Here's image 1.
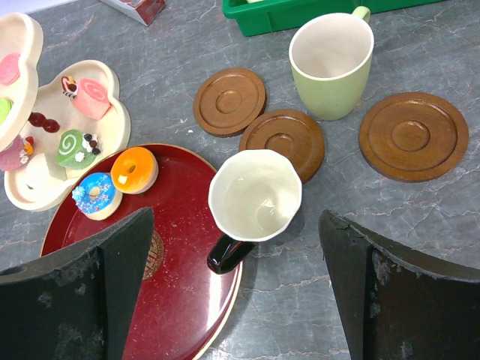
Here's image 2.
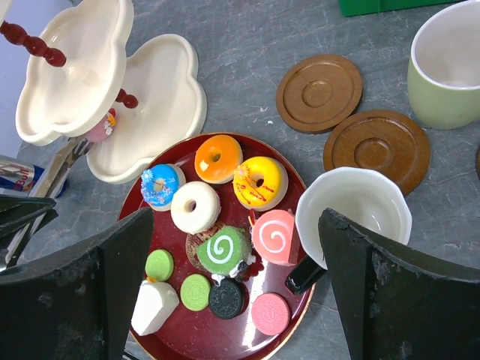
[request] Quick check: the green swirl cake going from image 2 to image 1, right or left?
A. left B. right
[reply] A
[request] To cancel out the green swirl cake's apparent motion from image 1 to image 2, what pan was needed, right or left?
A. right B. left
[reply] A
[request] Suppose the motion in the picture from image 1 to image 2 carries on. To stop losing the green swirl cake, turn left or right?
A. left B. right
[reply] B
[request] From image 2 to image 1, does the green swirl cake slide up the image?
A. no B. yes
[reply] B
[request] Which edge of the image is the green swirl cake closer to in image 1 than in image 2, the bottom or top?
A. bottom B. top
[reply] B
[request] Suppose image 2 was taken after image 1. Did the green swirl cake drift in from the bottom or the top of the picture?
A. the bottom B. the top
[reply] B
